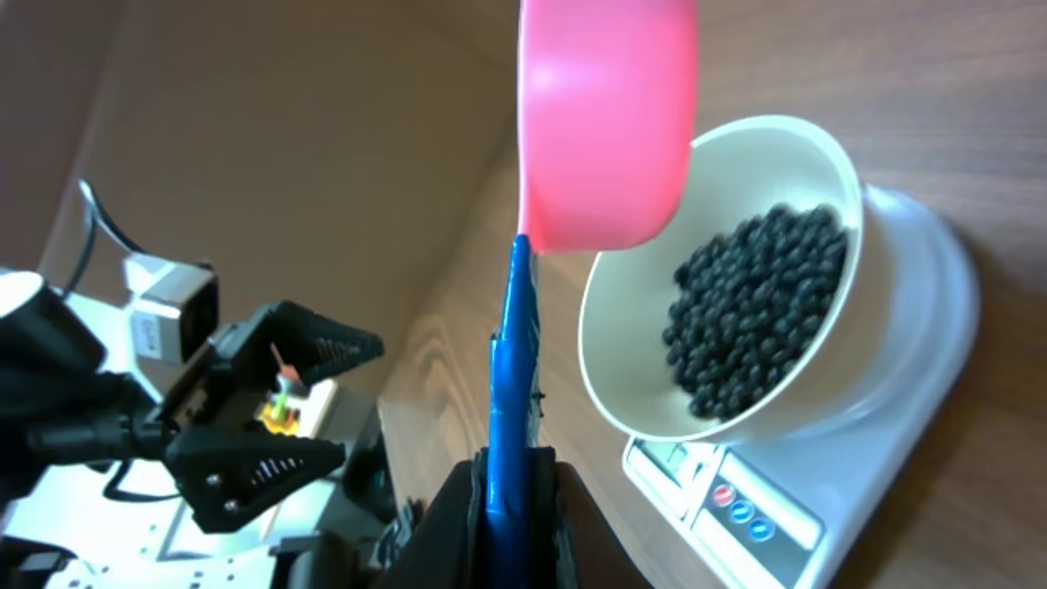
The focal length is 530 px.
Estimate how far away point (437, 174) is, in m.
0.976
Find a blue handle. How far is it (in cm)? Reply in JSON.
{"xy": [514, 342], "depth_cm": 8.9}
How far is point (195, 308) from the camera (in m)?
0.285
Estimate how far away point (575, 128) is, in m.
0.108
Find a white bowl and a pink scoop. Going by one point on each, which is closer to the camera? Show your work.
White bowl: at (769, 161), depth ≈ 27.5 cm
Pink scoop: at (609, 49), depth ≈ 10.6 cm
Depths: 10.6 < 27.5
Closer to the camera: pink scoop
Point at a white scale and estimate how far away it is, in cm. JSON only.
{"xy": [769, 501], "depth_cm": 26.8}
